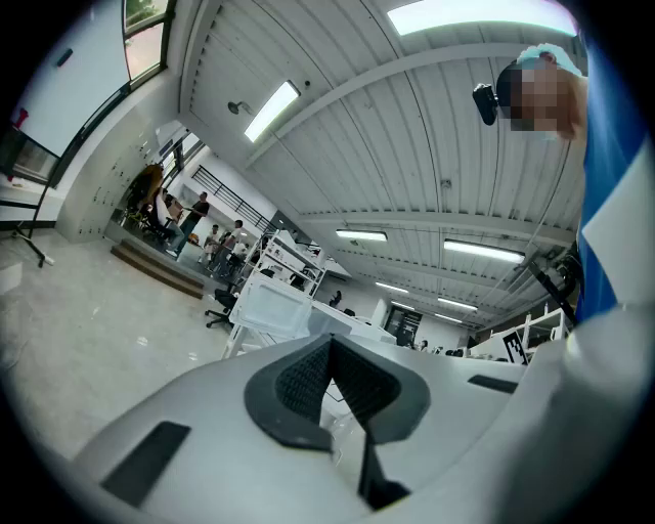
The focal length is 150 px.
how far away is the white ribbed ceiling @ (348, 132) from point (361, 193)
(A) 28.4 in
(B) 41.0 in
(B)

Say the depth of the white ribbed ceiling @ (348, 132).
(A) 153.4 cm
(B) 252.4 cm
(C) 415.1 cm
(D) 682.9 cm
(A)

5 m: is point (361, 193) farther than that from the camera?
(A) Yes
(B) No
(B)

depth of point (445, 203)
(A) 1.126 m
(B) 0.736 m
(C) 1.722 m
(C)

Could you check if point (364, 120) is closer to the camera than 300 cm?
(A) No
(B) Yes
(B)

